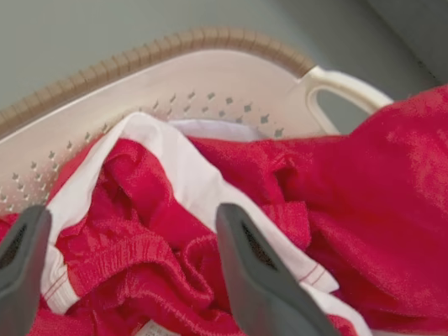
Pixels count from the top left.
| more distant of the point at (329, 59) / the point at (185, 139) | The point at (329, 59) |
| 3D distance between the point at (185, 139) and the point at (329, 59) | 9.9 inches |
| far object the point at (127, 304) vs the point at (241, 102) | The point at (241, 102) |
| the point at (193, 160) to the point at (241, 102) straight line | 2.0 inches |
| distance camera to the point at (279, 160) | 10.9 inches |
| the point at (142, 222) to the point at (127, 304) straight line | 2.1 inches |
